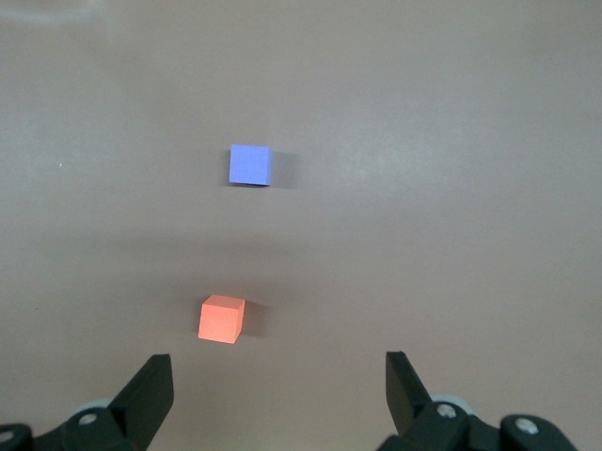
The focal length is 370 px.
What's the grasp width for the orange block located at (222, 312)? -> roughly 2.8 in
